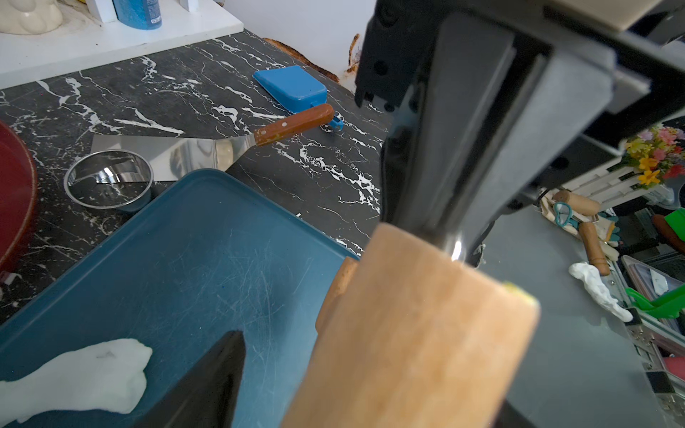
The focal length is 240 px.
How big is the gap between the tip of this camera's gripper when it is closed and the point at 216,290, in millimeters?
203

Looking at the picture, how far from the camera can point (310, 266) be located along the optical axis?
30.4 cm

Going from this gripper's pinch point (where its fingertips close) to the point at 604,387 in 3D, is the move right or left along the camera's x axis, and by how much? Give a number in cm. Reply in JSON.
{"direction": "right", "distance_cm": 43.0}

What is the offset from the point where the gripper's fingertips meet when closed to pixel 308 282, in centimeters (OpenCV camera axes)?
(-3.3, 3.3, 19.7)

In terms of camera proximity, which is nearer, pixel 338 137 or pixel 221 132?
pixel 221 132

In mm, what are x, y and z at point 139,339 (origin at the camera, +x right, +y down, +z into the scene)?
(-173, 109, 212)

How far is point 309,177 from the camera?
38.7cm

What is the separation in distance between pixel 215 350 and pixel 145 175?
0.301 m

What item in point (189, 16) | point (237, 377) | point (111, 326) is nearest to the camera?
point (237, 377)

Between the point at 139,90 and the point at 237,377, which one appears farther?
the point at 139,90

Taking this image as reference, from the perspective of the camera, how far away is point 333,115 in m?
0.333

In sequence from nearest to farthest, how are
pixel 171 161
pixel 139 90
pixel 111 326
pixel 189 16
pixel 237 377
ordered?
pixel 237 377 → pixel 111 326 → pixel 171 161 → pixel 139 90 → pixel 189 16

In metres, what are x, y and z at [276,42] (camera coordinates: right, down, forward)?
(-0.148, -0.394, 0.605)

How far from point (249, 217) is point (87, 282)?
157 millimetres

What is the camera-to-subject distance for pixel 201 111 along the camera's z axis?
0.379 metres

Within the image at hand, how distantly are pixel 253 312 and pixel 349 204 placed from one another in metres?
0.205

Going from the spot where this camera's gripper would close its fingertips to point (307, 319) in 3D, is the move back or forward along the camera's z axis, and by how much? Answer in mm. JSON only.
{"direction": "forward", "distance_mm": 175}

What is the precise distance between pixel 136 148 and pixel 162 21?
289mm

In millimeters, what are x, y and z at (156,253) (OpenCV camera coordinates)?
(-188, 44, 252)

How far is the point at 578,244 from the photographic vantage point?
582 millimetres

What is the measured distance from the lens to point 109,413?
0.185 m

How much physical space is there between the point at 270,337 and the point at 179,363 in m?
0.080

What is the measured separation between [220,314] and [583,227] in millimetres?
782

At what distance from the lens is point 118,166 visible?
0.289m

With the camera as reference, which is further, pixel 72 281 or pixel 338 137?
pixel 338 137

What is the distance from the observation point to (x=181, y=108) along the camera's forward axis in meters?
0.368

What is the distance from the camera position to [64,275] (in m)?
0.211
